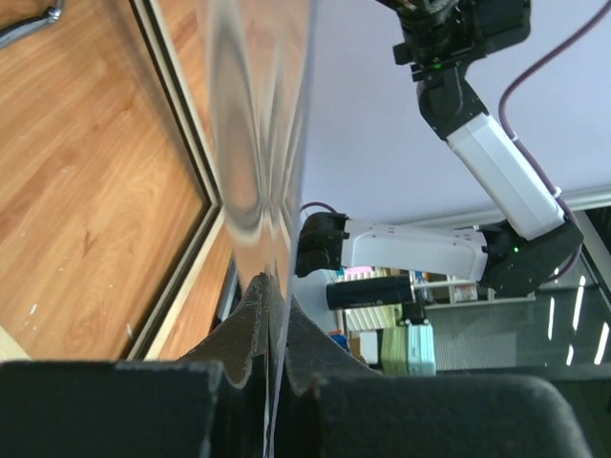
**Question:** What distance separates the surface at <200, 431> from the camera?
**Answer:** 0.030 m

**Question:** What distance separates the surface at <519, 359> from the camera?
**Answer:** 3.840 m

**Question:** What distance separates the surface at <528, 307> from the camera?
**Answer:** 4.138 m

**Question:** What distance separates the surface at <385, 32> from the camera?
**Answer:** 0.711 m

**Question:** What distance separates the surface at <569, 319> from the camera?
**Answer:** 4.026 m

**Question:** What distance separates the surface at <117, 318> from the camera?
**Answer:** 0.356 m

